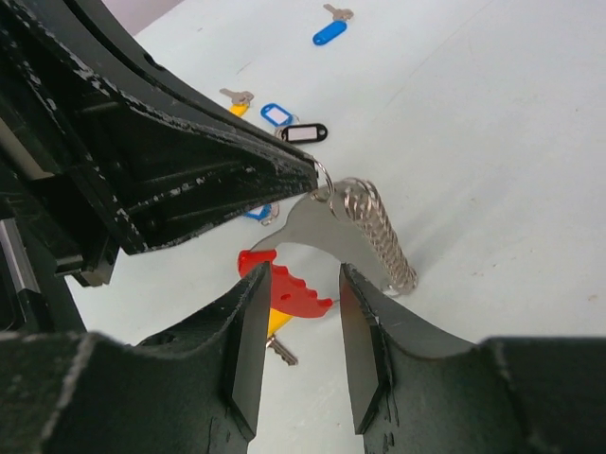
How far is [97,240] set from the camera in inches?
5.61

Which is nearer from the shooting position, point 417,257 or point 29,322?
point 417,257

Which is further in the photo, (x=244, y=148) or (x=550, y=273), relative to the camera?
(x=550, y=273)

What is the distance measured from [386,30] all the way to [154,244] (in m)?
0.408

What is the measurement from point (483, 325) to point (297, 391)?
5.64 inches

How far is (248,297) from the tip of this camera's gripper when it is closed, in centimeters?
4.8

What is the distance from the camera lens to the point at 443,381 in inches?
1.76

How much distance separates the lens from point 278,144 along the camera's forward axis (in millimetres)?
159

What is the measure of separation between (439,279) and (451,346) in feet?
0.760

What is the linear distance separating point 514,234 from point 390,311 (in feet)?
0.791

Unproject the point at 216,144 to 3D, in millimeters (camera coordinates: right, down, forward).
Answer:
(-35, -33, 142)

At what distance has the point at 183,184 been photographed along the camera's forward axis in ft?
0.478

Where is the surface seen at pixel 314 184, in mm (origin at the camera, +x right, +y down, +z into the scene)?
(3, -20, 167)

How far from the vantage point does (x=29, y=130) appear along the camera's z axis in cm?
10.5

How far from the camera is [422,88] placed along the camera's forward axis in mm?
383

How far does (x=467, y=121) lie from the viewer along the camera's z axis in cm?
34.9

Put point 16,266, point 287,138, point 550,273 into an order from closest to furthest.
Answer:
point 550,273 < point 287,138 < point 16,266

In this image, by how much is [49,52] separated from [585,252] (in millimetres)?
330

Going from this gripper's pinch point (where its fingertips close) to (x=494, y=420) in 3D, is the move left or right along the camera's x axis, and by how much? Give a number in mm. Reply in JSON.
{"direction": "right", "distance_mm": 18}

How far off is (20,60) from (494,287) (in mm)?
292

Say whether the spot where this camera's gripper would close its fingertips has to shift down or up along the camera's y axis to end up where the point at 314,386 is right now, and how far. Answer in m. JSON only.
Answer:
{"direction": "down", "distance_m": 0.100}

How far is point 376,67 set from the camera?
415 millimetres

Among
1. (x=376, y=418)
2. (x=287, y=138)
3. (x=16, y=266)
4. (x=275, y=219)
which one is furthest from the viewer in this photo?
(x=16, y=266)

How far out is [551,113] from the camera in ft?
1.085

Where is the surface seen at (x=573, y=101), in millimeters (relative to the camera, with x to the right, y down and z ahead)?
(240, -115, 330)

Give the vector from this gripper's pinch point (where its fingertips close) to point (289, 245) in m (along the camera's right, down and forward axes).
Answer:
(-0.015, -0.002, 0.185)
